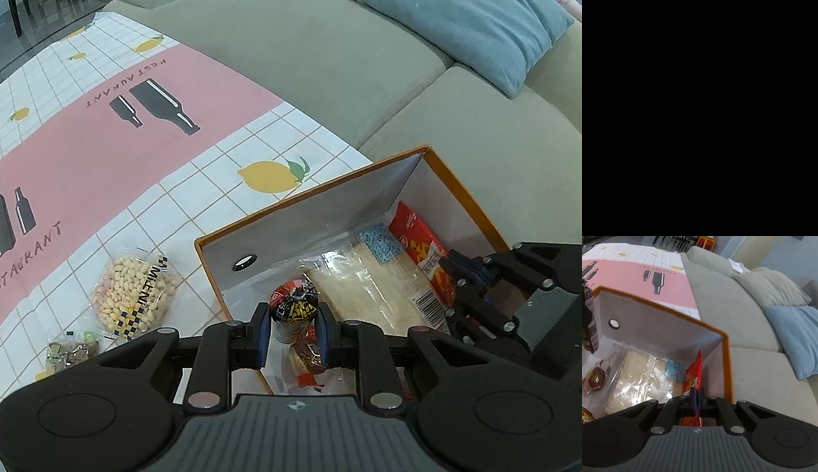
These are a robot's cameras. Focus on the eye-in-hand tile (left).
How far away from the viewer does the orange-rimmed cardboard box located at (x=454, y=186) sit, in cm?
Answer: 23.1 centimeters.
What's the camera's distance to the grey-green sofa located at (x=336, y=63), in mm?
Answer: 467 millimeters.
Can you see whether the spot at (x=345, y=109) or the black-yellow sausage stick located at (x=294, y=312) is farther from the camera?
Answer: The spot at (x=345, y=109).
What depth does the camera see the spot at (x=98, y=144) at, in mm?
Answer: 356 millimeters.
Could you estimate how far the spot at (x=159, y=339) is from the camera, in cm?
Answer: 8.6 centimeters.
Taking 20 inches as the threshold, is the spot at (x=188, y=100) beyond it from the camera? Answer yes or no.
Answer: No.
